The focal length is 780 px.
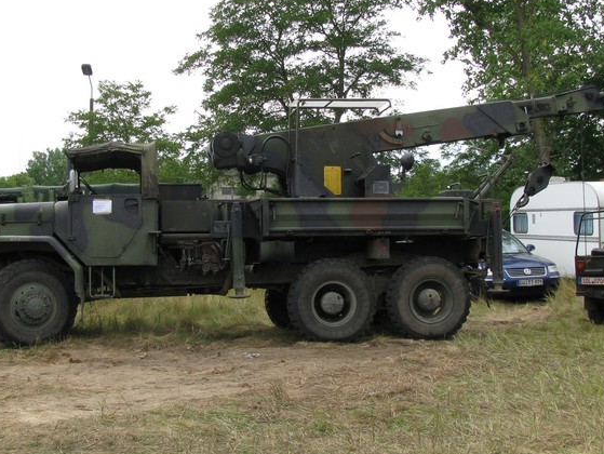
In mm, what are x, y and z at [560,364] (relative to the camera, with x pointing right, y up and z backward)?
(2379, -1270, -7301)

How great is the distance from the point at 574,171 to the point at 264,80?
9.91 metres

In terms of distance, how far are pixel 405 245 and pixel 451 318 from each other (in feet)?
3.63

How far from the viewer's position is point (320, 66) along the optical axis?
23.9 meters

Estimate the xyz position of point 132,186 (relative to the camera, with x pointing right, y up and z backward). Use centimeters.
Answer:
(-216, 52, -986)

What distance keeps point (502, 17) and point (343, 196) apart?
1451 cm

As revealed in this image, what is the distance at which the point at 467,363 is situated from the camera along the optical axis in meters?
7.52

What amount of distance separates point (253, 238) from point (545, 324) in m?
4.35

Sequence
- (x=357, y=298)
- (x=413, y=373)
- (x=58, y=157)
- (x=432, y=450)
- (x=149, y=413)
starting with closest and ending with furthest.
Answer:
1. (x=432, y=450)
2. (x=149, y=413)
3. (x=413, y=373)
4. (x=357, y=298)
5. (x=58, y=157)

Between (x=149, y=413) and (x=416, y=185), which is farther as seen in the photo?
(x=416, y=185)

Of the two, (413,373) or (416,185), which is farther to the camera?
(416,185)

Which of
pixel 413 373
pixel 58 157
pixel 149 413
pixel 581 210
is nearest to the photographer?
pixel 149 413

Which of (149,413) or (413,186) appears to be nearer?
(149,413)

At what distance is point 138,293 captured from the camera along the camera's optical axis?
31.7 ft

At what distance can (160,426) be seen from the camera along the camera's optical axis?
5226 millimetres

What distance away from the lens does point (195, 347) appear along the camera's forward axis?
9.28 meters

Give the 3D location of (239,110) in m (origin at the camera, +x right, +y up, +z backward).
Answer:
(-1.92, 3.56, -23.82)

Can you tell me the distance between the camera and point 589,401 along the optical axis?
5.61 metres

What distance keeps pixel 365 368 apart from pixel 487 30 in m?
18.5

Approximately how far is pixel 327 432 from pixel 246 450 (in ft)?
2.12

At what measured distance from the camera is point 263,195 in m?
11.7

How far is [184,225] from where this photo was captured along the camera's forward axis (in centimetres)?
963

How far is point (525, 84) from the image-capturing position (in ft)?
65.7
